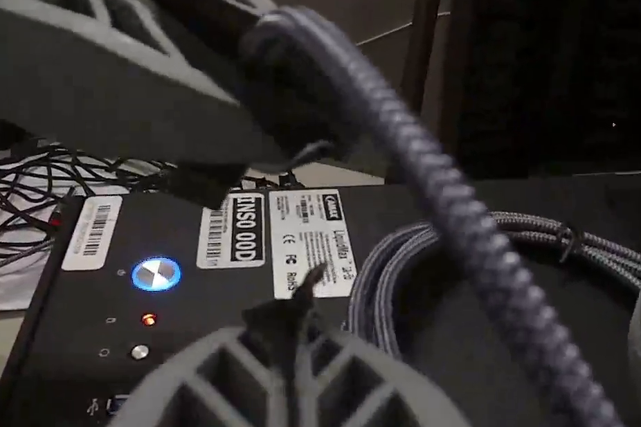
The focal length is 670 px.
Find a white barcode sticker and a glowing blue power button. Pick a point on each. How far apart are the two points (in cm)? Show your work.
White barcode sticker: at (311, 237), depth ≈ 26.5 cm
Glowing blue power button: at (157, 275), depth ≈ 24.4 cm
Difference in the image plane ≈ 5.8 cm
Depth difference = 26.5 − 24.4 = 2.1 cm
Total distance = √(difference in the image plane² + depth difference²) = √(5.8² + 2.1²) = 6.2 cm
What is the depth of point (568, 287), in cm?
23.6
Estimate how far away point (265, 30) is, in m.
0.11
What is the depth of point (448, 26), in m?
1.04
